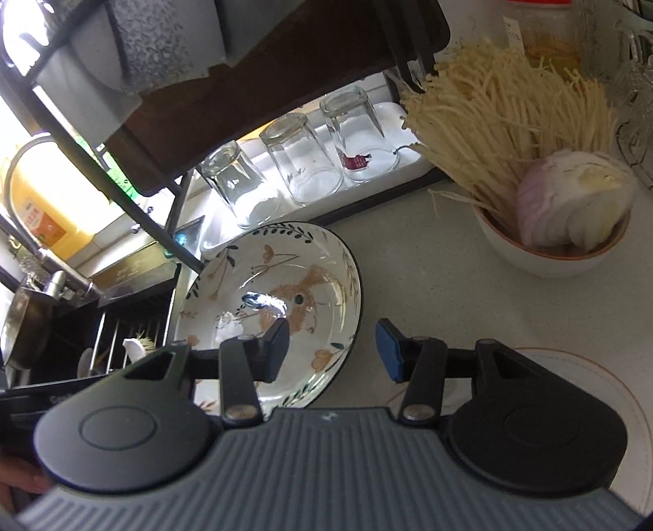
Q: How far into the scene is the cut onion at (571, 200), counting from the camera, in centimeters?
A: 10.9 centimeters
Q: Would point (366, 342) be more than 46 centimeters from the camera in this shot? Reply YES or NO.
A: NO
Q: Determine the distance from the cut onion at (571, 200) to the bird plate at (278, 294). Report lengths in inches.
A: 9.1 inches
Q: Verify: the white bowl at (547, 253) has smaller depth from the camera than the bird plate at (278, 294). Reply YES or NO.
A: YES
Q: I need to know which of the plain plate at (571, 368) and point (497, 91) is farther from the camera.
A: point (497, 91)
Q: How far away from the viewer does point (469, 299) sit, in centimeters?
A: 20.1 centimeters
